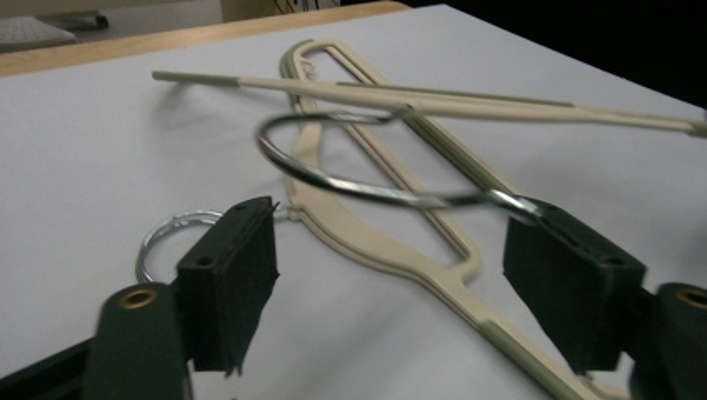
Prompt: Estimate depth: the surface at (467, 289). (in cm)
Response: 17.4 cm

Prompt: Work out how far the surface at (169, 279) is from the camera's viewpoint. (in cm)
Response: 16.4 cm

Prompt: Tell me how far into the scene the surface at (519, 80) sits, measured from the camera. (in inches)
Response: 14.6 in

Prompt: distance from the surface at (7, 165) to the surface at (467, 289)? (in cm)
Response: 26.0 cm

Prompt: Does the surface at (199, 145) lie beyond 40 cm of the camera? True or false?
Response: false

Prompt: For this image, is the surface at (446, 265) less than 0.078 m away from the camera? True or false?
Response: false

